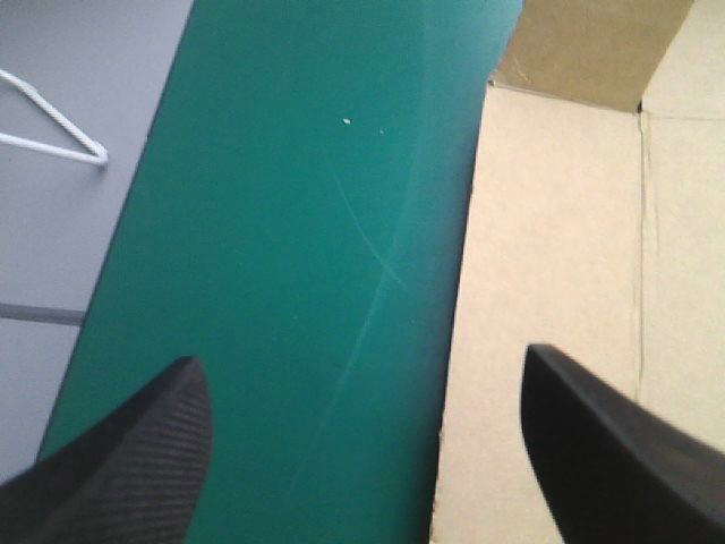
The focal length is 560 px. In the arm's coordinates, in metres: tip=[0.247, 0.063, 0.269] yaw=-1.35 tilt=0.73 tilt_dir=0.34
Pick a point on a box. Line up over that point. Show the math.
Box: pixel (555, 227)
Where the gripper would land: (406, 429)
Error right in the picture ≈ 0.096 m
Error up in the picture ≈ 0.111 m
Picture right, in the arm's axes = (cos(yaw), sin(yaw)) = (cos(-1.35), sin(-1.35)) = (0.219, -0.976)
Picture up, in the arm's axes = (-sin(yaw), cos(yaw)) = (0.976, 0.219)
Move = error right * picture right + error up * picture up = 0.096 * (0.219, -0.976) + 0.111 * (0.976, 0.219) = (0.129, -0.069) m
Goal = tip + move = (0.247, 0.063) + (0.129, -0.069) = (0.376, -0.006) m
Distance to move = sqrt(0.129^2 + (-0.069)^2) = 0.146 m
Already lined up (within 0.02 m)? 0.146 >= 0.02, so no
